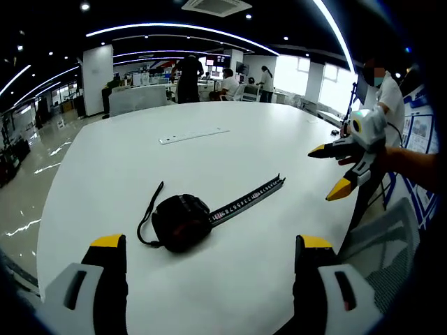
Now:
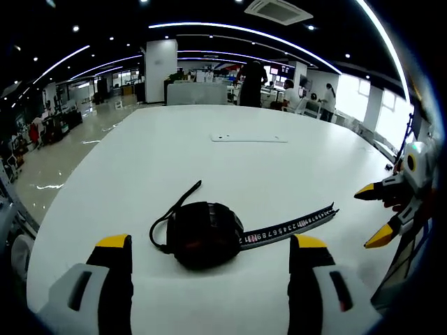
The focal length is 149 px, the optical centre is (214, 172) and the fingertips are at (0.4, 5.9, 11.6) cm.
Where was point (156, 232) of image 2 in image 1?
[142, 232]
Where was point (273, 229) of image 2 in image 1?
[232, 205]
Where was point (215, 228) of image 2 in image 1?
[190, 212]
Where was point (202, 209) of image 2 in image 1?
[176, 200]
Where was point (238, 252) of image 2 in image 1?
[211, 229]
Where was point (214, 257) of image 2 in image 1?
[194, 236]
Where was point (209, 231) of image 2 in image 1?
[187, 215]
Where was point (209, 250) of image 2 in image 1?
[188, 231]
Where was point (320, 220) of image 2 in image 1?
[271, 190]
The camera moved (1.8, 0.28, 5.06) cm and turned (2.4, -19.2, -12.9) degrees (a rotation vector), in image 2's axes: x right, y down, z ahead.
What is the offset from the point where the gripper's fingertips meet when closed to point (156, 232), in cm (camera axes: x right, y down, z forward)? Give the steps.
In image 1: (142, 232)
Lens distortion: too large to triangulate
Depth: about 20.9 cm
Right of the camera: about -9.3 cm
Down from the camera: about 9.6 cm
From the fingertips = (right, down, depth) - fingertips = (-9.3, 9.6, 20.9) - (0.4, 5.9, 11.6) = (-9.7, 3.7, 9.3) cm
Between the fingers? no
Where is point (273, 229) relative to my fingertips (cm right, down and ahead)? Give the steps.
In image 1: (232, 205)
Lens distortion: too large to triangulate
Depth: about 21.5 cm
Right of the camera: about 9.5 cm
Down from the camera: about 9.3 cm
From the fingertips = (right, down, depth) - fingertips = (9.5, 9.3, 21.5) - (0.4, 5.9, 11.6) = (9.1, 3.4, 9.9) cm
Between the fingers? no
